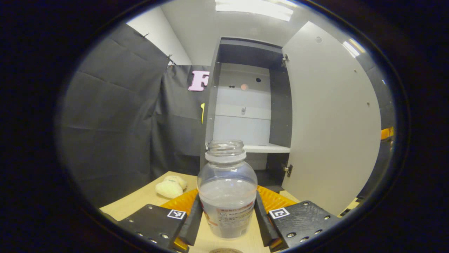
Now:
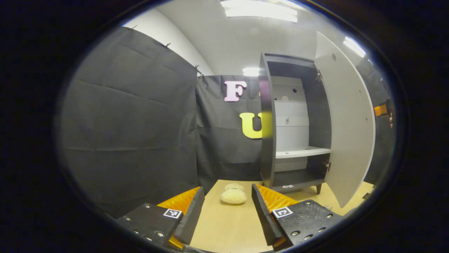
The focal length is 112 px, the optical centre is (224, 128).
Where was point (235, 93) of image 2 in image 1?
[200, 83]
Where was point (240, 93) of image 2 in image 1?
[205, 83]
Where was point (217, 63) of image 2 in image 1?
[196, 54]
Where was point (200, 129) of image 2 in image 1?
[158, 116]
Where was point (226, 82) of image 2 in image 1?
[194, 72]
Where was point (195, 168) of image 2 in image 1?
[150, 157]
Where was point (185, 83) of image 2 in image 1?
[151, 70]
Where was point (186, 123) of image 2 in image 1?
[145, 109]
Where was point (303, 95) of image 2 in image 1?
[268, 85]
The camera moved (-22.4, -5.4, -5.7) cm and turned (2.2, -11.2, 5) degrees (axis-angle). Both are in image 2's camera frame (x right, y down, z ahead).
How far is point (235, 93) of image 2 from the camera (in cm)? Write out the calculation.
Match in image 1: (200, 83)
Lens distortion: too large to triangulate
Depth by eye ≈ 136.3 cm
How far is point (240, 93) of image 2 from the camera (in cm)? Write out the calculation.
Match in image 1: (205, 83)
Lens distortion: too large to triangulate
Depth by eye ≈ 135.7 cm
